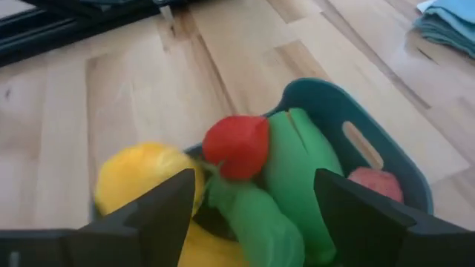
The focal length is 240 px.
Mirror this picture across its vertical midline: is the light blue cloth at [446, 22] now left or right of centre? left
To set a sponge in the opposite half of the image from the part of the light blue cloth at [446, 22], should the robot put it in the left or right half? left
